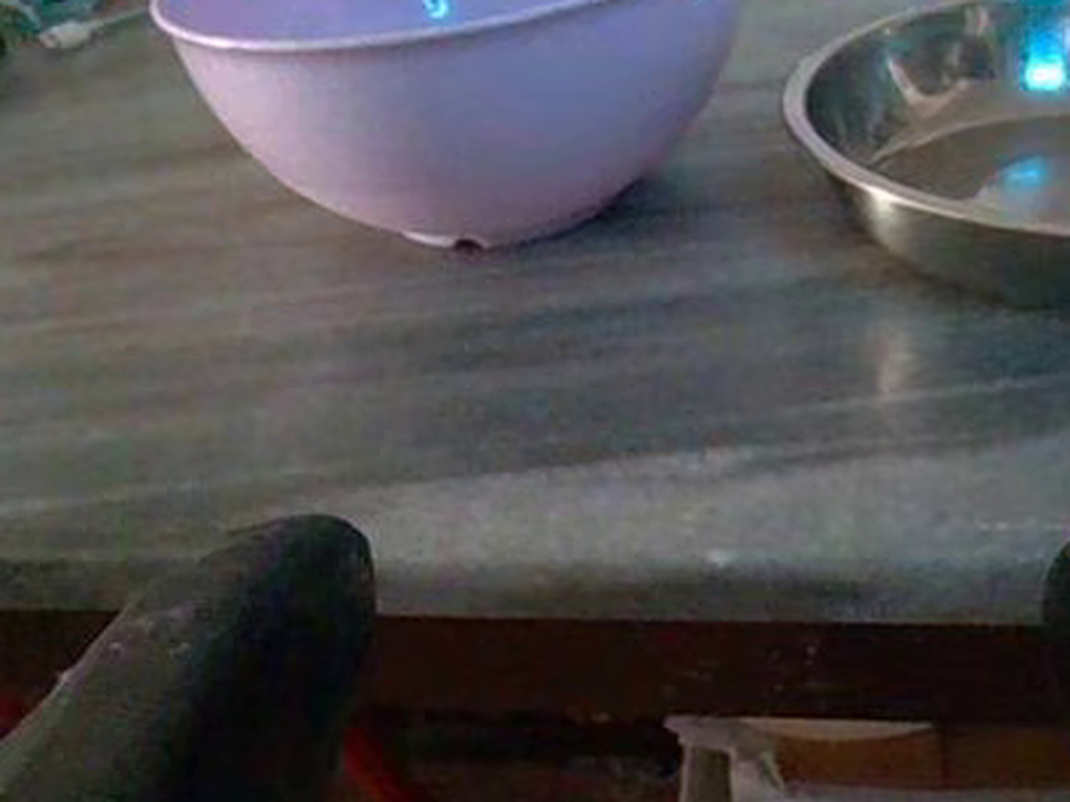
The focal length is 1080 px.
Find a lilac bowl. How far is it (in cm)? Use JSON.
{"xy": [458, 43], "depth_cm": 20.5}
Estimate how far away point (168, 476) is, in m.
0.22
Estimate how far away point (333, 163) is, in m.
0.24
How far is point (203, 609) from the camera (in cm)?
7.6
